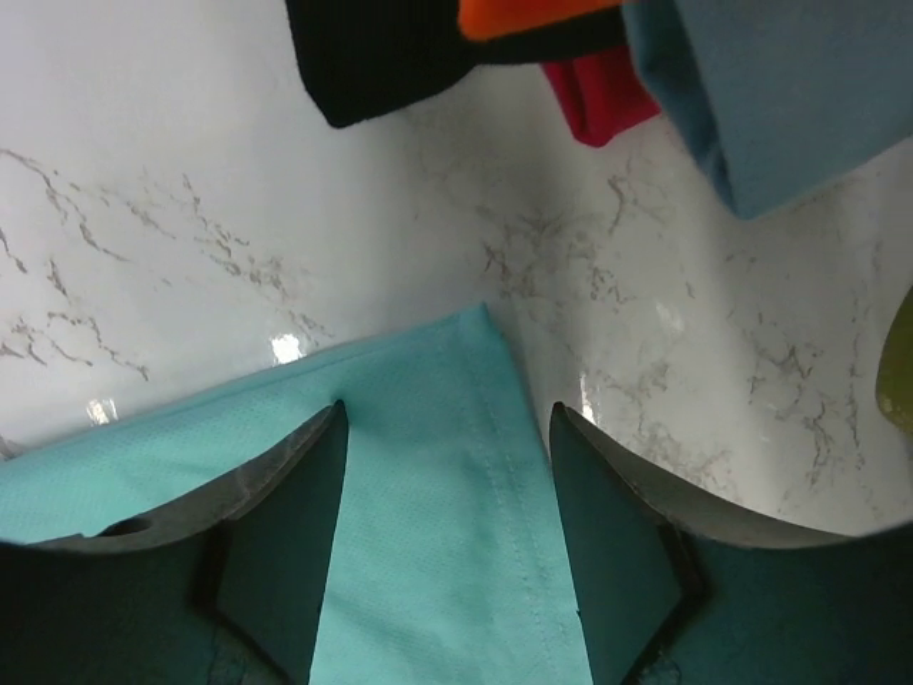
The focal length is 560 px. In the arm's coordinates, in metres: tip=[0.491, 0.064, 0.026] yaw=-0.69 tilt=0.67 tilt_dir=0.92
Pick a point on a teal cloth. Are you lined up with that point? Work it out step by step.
Teal cloth: at (451, 588)
Where the gripper would land if lowered straight down: (448, 410)
Offset right in the picture: about 0.001 m
Offset up in the picture: about -0.059 m
Picture right, in the arm's axes = (cos(yaw), sin(yaw)) = (cos(-0.69), sin(-0.69)) = (0.771, -0.637)
Picture up, in the arm's axes = (-sin(yaw), cos(yaw)) = (0.637, 0.771)
Move = offset right * picture right + offset up * picture up = 0.001 * (0.771, -0.637) + (-0.059) * (0.637, 0.771) = (-0.037, -0.046) m
Target = tip + move = (0.491, 0.064) + (-0.037, -0.046) = (0.454, 0.018) m
Length of the move = sqrt((-0.037)^2 + (-0.046)^2) = 0.059 m
Lined up (within 0.02 m)? 0.059 >= 0.02, so no
